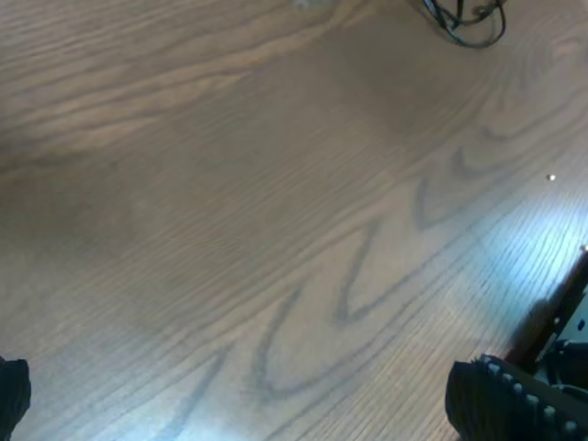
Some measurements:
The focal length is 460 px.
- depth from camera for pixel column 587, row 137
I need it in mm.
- around 677 millimeters
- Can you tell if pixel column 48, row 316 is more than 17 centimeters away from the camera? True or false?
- true
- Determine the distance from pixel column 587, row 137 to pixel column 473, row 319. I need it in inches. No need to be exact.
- around 15 inches
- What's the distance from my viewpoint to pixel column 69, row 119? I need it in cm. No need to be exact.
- around 33 centimeters
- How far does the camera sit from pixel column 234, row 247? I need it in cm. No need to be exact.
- around 37 centimeters
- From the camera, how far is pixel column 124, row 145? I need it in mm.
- around 344 millimeters
